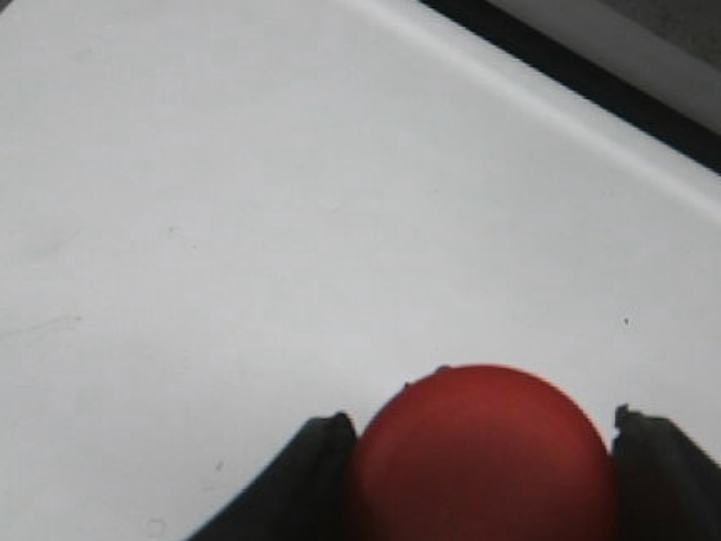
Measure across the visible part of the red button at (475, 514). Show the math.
Actual span ≈ 3.3 cm
Edge pixels: (347, 514), (615, 514)
Span in the image = 615 - 347 = 268 px
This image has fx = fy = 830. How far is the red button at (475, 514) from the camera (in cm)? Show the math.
Depth = focal length · actual span / span in the image = 830 · 3.3 / 268 = 10.2 cm
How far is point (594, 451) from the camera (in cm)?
10.7
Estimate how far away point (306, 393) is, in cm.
27.9
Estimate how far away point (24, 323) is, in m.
0.270
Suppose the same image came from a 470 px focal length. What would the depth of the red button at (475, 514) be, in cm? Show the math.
Depth = focal length · actual span / span in the image = 470 · 3.3 / 268 = 5.8 cm
